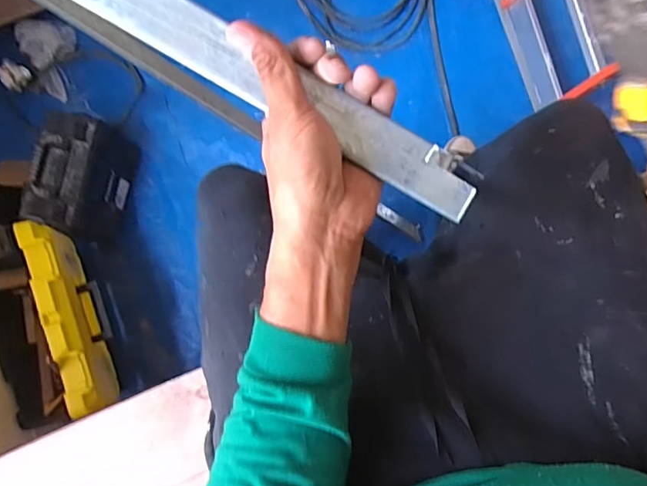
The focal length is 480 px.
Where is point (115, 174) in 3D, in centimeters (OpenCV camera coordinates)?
(-48.0, -15.1, 117.2)

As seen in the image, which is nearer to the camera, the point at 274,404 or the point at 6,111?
the point at 274,404

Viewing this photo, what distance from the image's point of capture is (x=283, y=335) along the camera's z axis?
0.323 metres

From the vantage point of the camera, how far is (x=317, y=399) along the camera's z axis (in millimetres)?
313

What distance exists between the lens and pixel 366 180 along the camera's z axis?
0.336 m

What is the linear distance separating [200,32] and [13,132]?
1.112 meters

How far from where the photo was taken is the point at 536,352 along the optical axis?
1.295 ft

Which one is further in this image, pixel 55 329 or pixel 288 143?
pixel 55 329

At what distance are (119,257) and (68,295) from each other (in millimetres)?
285

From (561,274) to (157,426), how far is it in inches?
17.53

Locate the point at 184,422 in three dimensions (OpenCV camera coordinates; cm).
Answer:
(-15.1, 19.9, 51.8)

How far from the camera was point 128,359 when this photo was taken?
1.217m

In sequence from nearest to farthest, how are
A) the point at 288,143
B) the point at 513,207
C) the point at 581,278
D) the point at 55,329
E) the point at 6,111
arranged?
the point at 288,143, the point at 581,278, the point at 513,207, the point at 55,329, the point at 6,111

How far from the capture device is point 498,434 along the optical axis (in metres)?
0.360

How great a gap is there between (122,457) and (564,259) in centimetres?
51.2

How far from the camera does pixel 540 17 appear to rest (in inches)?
46.82

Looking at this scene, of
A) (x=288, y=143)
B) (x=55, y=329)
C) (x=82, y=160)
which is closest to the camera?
(x=288, y=143)

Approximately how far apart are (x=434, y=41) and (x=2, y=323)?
1230mm

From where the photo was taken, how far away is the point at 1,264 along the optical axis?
118.3 cm

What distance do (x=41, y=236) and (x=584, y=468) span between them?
966mm

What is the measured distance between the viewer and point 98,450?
0.540 m

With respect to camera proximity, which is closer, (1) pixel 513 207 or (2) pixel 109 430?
(1) pixel 513 207

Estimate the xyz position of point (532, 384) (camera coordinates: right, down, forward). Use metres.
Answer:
(0.178, 0.120, 0.385)
